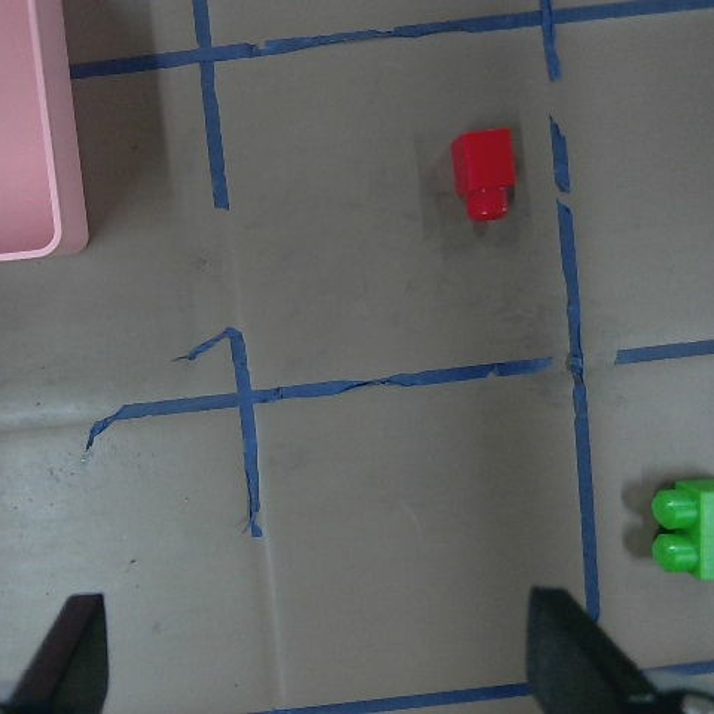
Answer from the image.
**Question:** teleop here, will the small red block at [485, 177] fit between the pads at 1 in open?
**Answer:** no

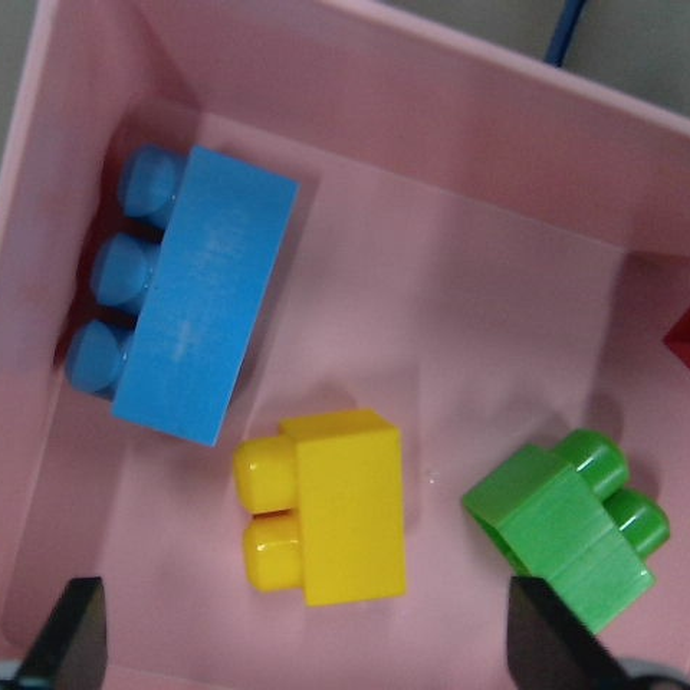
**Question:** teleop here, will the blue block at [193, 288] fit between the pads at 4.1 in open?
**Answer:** yes

